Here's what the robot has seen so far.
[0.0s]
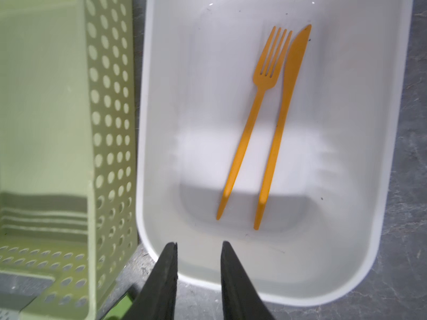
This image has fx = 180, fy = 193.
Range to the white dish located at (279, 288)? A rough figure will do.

137 mm

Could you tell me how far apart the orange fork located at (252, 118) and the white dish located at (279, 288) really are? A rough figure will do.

132 mm

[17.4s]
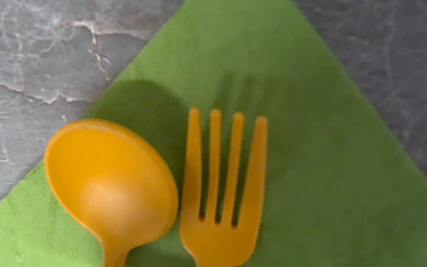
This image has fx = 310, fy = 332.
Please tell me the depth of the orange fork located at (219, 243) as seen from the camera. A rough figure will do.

89 mm

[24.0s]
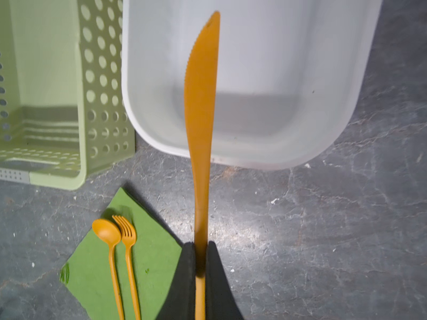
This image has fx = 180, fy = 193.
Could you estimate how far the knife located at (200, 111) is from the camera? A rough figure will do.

77 mm

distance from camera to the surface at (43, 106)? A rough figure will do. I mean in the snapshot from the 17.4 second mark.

97 mm

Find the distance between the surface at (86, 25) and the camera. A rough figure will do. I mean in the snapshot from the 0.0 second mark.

111 mm

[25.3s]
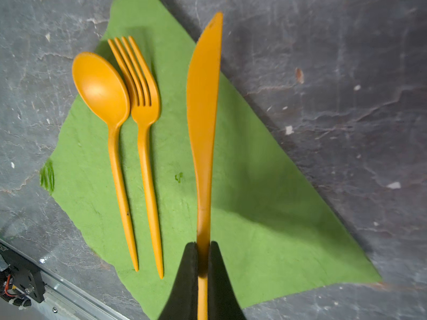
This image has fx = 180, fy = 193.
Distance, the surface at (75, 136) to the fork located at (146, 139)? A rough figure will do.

77 mm

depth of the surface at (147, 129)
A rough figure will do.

117 mm

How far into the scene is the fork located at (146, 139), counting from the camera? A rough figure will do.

118 mm

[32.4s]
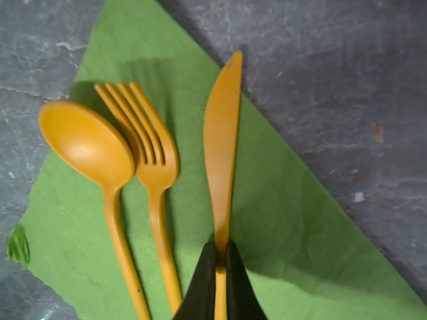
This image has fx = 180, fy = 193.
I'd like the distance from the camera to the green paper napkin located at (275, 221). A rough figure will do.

82 mm

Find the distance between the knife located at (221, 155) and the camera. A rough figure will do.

75 mm

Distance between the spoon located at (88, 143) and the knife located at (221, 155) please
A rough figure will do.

58 mm

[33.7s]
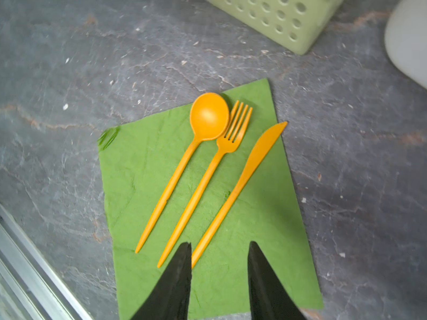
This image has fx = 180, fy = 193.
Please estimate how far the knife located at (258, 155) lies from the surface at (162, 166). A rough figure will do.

102 mm

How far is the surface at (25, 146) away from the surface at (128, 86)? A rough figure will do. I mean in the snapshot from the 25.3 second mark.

171 mm

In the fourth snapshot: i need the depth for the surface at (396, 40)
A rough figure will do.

75 mm

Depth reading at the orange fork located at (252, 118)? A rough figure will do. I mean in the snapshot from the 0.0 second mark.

180 mm

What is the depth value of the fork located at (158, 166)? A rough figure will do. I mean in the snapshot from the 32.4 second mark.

85 mm

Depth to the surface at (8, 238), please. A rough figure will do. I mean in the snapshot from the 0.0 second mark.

212 mm

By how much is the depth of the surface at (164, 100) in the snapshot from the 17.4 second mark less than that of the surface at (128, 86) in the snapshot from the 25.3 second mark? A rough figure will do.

24 mm

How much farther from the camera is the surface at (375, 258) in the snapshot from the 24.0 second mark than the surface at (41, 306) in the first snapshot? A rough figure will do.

57 mm

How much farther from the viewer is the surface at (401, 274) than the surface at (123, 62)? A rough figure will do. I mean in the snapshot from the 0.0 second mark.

27 mm

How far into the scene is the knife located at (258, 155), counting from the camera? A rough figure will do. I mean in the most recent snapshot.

174 mm

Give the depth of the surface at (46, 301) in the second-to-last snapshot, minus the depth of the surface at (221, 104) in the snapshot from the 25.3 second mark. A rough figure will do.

83 mm

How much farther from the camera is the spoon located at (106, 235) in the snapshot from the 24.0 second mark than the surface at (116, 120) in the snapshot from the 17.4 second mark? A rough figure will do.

146 mm

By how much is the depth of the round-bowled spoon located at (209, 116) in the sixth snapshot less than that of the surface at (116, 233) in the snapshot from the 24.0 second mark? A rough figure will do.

55 mm

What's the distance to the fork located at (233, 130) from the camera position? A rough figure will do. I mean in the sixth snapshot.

182 mm

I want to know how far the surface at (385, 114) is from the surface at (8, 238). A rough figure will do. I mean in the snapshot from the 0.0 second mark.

398 mm

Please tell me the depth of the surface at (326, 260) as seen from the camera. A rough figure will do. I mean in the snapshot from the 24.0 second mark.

199 mm

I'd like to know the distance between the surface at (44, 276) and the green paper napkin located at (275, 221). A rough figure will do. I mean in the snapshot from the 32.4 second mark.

181 mm

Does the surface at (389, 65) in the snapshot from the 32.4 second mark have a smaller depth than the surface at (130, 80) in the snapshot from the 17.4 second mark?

yes

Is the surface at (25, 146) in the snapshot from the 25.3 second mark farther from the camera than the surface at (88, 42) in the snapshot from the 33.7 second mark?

no

